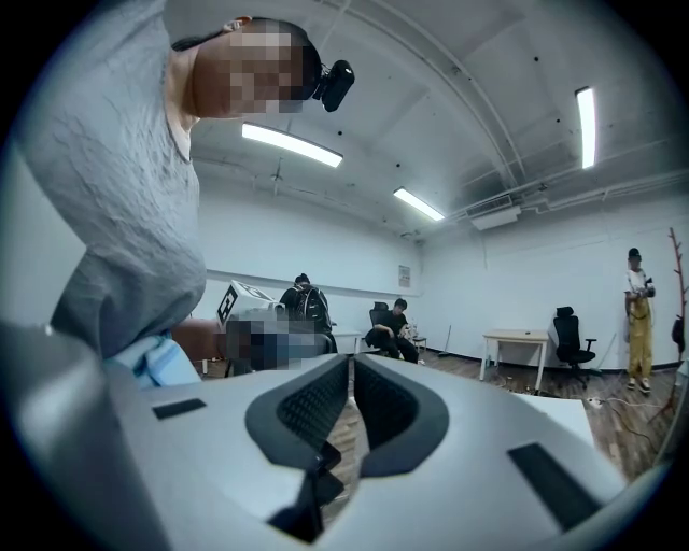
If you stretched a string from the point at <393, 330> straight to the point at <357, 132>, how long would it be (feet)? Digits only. 10.5
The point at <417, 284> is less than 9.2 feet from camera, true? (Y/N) N.
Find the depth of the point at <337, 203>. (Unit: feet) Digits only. 10.8
